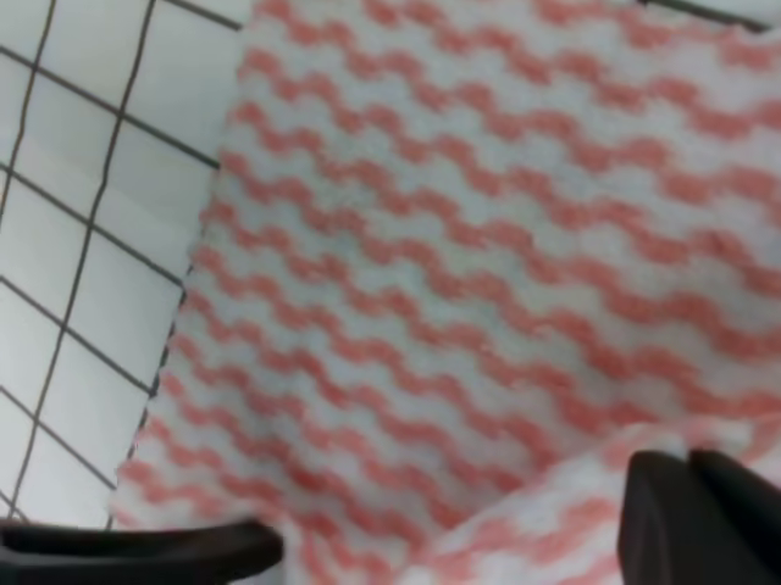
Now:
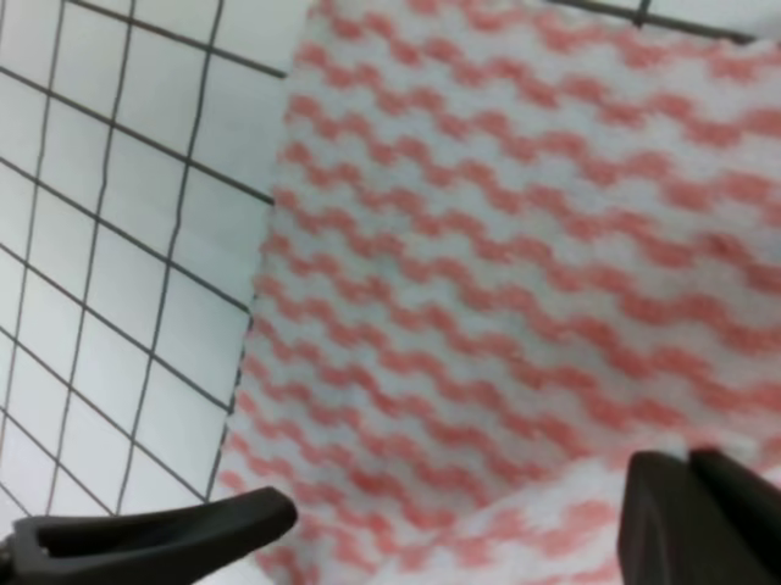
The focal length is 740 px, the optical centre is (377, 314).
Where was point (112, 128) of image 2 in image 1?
[35, 72]
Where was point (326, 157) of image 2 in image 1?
[283, 120]
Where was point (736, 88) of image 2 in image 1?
[745, 77]
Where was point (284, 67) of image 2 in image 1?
[242, 18]
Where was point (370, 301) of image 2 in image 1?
[323, 281]
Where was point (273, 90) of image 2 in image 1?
[227, 42]
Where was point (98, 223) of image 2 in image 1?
[10, 177]
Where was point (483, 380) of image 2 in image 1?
[447, 374]
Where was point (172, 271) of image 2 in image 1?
[94, 235]
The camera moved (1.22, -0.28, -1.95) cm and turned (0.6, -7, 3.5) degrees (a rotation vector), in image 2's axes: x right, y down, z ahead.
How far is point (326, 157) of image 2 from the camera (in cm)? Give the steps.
Same point in image 1: (283, 120)
Lens distortion: small
Corrected for the turn = (283, 120) rotated by (-0.6, 7, -3.5) degrees = (363, 133)
Shift in x = 363 - 326 = 37 px
Pixels from centre = 363 - 377 = -14 px
Depth = (focal length × move right - pixels from centre × move ahead) / shift = (740 × 1.22 - (-14) × (-1.95)) / 37 = (902.8 - 27.3) / 37 = 875.5 / 37 = 23.7 cm
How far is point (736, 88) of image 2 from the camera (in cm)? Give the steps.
Same point in image 1: (745, 77)
Lens distortion: small
Corrected for the turn = (745, 77) rotated by (-0.6, 7, -3.5) degrees = (847, 43)
Shift in x = 847 - 736 = 111 px
Pixels from centre = 847 - 377 = 470 px
Depth = (focal length × move right - pixels from centre × move ahead) / shift = (740 × 1.22 - 470 × (-1.95)) / 111 = (902.8 - (-916.5)) / 111 = 1819.3 / 111 = 16.4 cm
